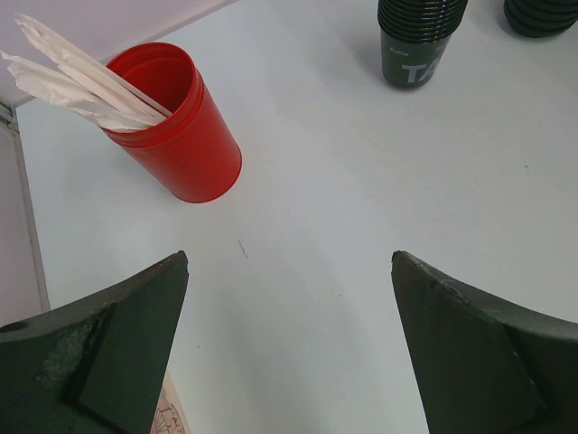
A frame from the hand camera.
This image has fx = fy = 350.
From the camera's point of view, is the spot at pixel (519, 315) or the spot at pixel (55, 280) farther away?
The spot at pixel (55, 280)
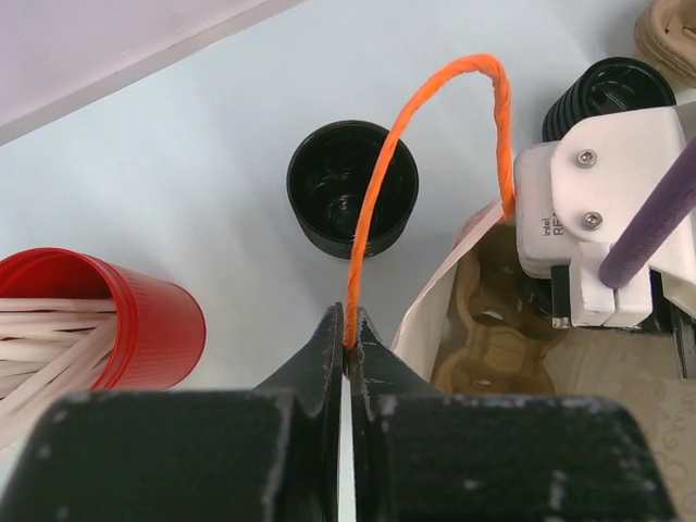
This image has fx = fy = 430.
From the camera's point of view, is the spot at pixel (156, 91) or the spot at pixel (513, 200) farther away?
The spot at pixel (156, 91)
